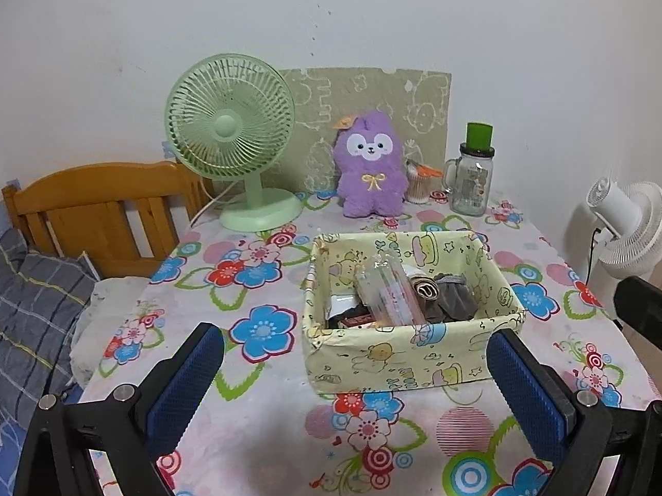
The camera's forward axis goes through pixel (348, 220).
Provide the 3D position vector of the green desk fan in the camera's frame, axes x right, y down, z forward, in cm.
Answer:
(-18.4, -14.7, 43.9)
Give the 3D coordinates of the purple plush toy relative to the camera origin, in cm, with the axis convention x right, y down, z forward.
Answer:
(3.4, -12.4, 58.7)
